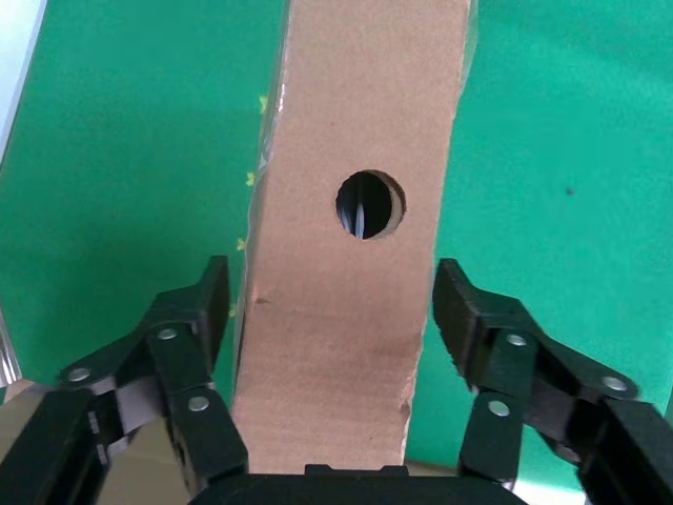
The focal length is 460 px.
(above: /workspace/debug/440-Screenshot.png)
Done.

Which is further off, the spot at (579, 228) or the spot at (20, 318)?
The spot at (579, 228).
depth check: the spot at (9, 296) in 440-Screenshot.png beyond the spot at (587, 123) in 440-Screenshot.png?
No.
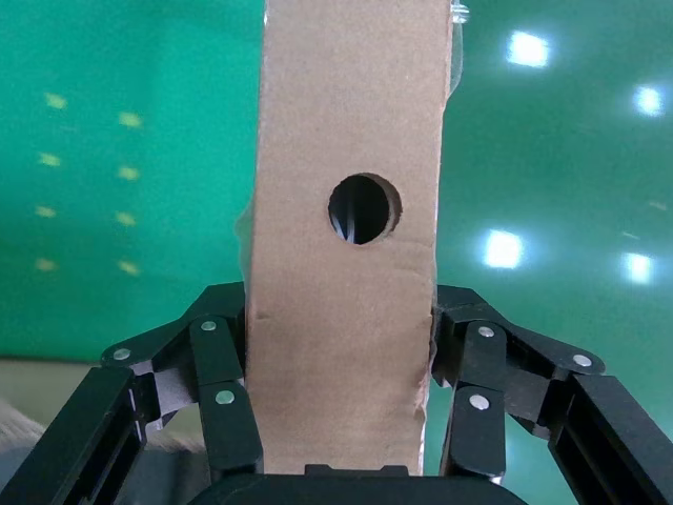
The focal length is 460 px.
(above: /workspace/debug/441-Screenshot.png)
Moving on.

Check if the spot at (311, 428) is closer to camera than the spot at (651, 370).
Yes.
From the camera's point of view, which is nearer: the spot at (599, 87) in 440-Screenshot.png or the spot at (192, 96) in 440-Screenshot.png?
The spot at (192, 96) in 440-Screenshot.png.
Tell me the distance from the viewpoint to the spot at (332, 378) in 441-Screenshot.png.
123 millimeters.
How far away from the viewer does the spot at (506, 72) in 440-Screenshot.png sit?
406 millimeters.
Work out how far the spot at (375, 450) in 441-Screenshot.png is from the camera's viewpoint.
125 millimeters.
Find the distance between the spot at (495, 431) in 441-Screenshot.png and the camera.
85 millimeters.
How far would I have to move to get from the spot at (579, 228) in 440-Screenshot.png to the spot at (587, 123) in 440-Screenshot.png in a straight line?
91 millimeters.
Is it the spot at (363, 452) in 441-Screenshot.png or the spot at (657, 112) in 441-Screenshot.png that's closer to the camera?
The spot at (363, 452) in 441-Screenshot.png.
